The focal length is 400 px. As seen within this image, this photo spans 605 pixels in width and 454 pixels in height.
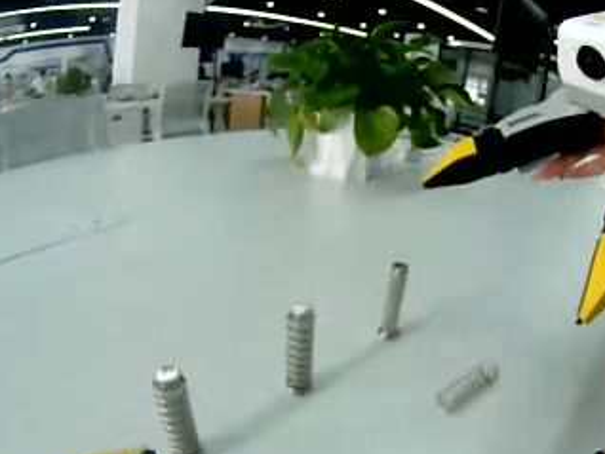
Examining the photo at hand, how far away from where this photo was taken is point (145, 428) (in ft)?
0.633

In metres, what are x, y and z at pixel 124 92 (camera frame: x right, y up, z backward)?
(-1.763, 1.349, -3.532)

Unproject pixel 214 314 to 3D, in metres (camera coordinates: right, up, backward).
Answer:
(-0.070, -0.066, -0.304)

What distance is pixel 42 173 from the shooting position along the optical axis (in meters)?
0.753

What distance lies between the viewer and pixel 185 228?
46.9 cm

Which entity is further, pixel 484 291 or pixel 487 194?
pixel 487 194

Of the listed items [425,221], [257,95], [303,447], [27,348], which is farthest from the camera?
[257,95]

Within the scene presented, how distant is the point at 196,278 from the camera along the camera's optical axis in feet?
1.168

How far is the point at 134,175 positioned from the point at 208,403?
59.9 cm

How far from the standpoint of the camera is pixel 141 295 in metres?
0.324

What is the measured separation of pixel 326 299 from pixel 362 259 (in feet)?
0.300

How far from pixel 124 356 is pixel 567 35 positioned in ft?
1.143

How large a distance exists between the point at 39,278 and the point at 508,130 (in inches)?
17.05

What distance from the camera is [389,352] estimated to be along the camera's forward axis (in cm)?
26.8

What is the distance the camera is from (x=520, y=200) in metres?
0.722

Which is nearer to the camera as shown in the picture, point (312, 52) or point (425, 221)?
point (425, 221)

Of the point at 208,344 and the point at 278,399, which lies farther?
the point at 208,344

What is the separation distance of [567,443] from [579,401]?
4.7cm

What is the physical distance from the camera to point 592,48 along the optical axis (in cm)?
16.7

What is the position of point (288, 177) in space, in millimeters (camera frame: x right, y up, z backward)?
(-26, 88, -714)

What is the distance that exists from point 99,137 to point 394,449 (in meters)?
1.073

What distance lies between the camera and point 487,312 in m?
0.321

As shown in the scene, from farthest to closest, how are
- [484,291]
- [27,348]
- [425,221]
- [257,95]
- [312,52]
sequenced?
[257,95], [312,52], [425,221], [484,291], [27,348]
